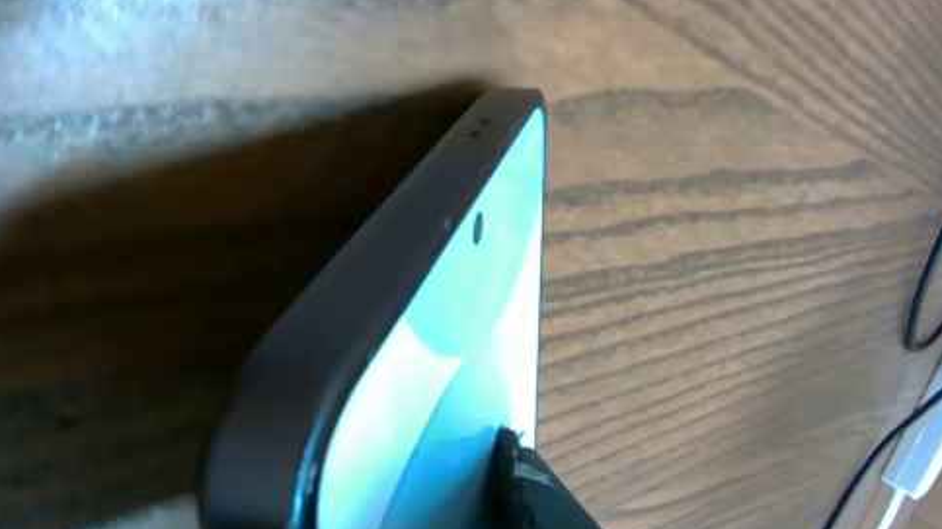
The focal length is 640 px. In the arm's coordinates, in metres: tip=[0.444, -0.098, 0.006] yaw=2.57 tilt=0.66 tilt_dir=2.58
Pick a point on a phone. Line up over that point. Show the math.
Phone: at (387, 375)
Where the gripper would land: (424, 473)
Error right in the image ≈ -0.019 m
Error up in the image ≈ 0.038 m
Image right, in the arm's axes = (cos(yaw), sin(yaw)) = (cos(2.57), sin(2.57)) = (-0.841, 0.541)
Image up, in the arm's axes = (-sin(yaw), cos(yaw)) = (-0.541, -0.841)
Move = error right × image right + error up × image up = -0.019 × (-0.841, 0.541) + 0.038 × (-0.541, -0.841) = (-0.005, -0.042) m
Target = tip + move = (0.444, -0.098) + (-0.005, -0.042) = (0.439, -0.140) m
Length of the move = √((-0.005)² + (-0.042)²) = 0.042 m
Lined up already (within 0.02 m)? 0.042 ≥ 0.02, so no
